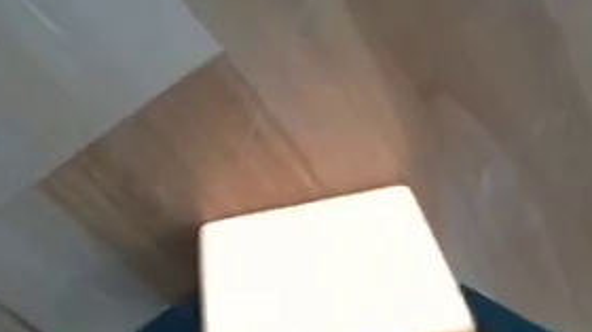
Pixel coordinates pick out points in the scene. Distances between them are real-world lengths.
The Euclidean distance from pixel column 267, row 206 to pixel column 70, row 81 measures 1.3 inches.
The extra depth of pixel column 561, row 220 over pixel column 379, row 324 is 1.3 inches.
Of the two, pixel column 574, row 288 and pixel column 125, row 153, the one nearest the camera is pixel column 125, row 153.
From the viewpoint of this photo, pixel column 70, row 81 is 3.4 inches away.
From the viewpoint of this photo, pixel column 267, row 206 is 4.0 inches away.
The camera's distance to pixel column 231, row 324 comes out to 3.3 inches.
